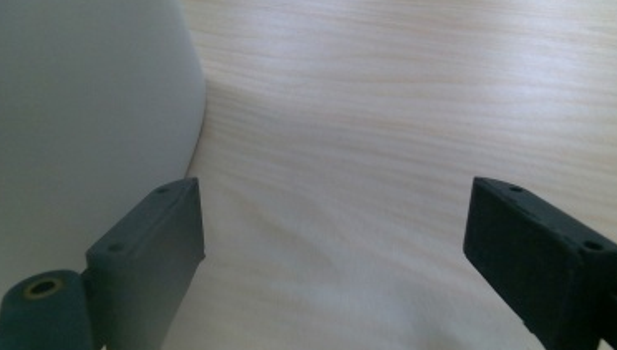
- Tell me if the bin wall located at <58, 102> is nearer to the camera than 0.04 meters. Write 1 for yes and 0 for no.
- 0
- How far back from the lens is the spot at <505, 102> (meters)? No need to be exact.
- 0.19 meters
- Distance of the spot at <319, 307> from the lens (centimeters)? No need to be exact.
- 14 centimeters
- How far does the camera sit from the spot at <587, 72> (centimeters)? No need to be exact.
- 19 centimeters
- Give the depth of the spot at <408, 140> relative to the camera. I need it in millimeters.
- 177 millimeters
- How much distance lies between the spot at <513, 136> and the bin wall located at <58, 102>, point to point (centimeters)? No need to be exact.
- 18 centimeters
